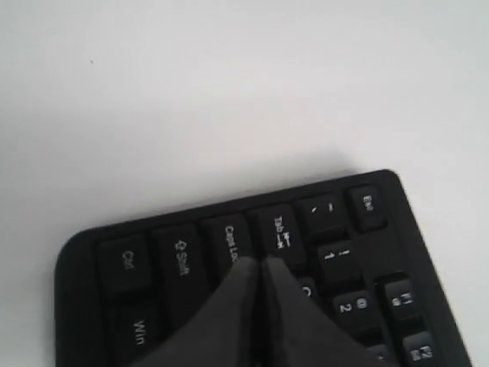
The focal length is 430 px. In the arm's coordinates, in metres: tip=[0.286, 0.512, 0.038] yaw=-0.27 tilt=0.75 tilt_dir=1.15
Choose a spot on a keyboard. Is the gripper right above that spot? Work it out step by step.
Keyboard: at (180, 252)
Spot straight below the gripper: (235, 326)
Gap right in the picture ≈ -0.023 m
Gap up in the picture ≈ 0.024 m
Picture right, in the arm's axes = (cos(yaw), sin(yaw)) = (cos(-0.27), sin(-0.27)) = (0.964, -0.267)
Picture up, in the arm's axes = (-sin(yaw), cos(yaw)) = (0.267, 0.964)
Move = gap right × picture right + gap up × picture up = -0.023 × (0.964, -0.267) + 0.024 × (0.267, 0.964) = (-0.016, 0.029) m
Goal = tip + move = (0.286, 0.512) + (-0.016, 0.029) = (0.270, 0.541) m
Distance to move = √((-0.016)² + 0.029²) = 0.033 m
Lined up (within 0.02 m)? 0.033 ≥ 0.02, so no
